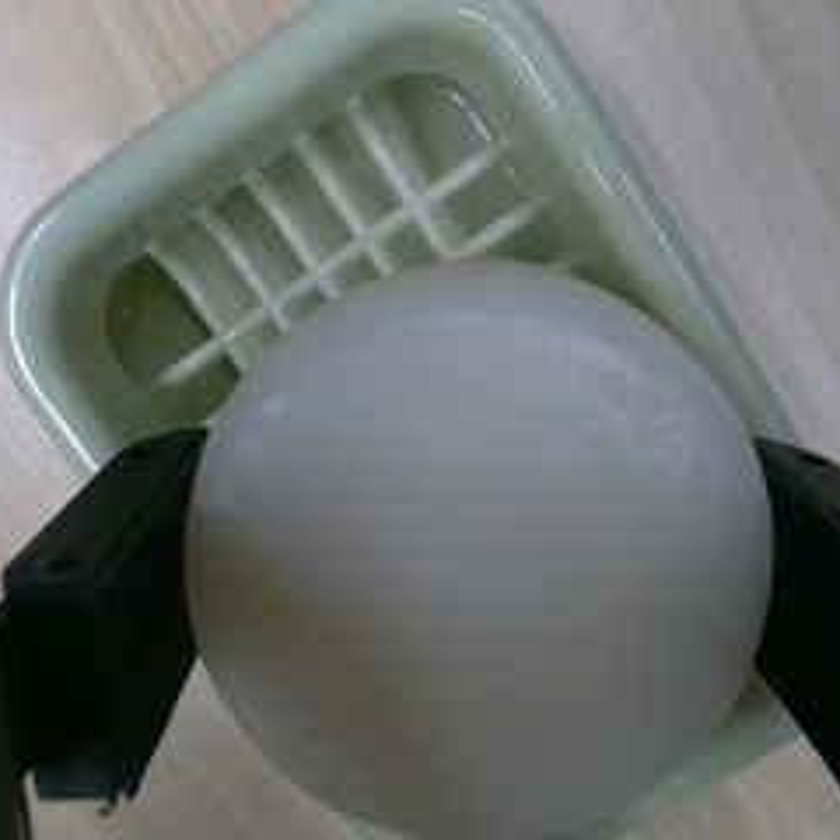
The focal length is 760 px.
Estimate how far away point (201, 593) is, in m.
0.080
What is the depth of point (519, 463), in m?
0.073
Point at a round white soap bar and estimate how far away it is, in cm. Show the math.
Pixel: (477, 530)
Opposite edges: (190, 549), (768, 549)
Size in pixels = 768 - 190 = 578 px
Physical size ≈ 6.0 cm
Distance from the camera = focal length * physical size / size in pixels = 760 * 6.0 / 578 = 7.9 cm
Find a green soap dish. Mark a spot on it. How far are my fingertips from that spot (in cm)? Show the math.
Where the fingertips would meet: pixel (447, 463), depth ≈ 11.2 cm
Green soap dish: pixel (397, 145), depth ≈ 11.5 cm
Ahead = object depth - fingertip depth = 11.5 - 11.2 = 0.3 cm
Right of the fingertips ≈ -0.7 cm
Down from the fingertips ≈ -4.8 cm
Total distance = sqrt(ahead^2 + right^2 + down^2) = sqrt(0.3^2 + (-0.7)^2 + (-4.8)^2) = 4.9 cm
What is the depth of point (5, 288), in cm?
9.9
